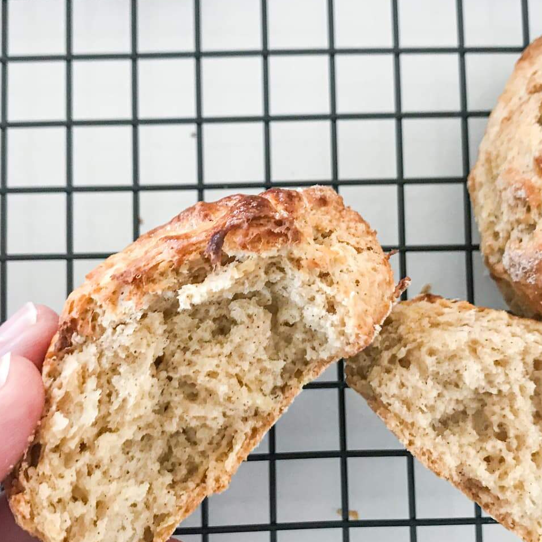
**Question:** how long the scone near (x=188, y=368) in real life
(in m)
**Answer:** 0.083

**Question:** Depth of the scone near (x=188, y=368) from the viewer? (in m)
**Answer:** 0.168

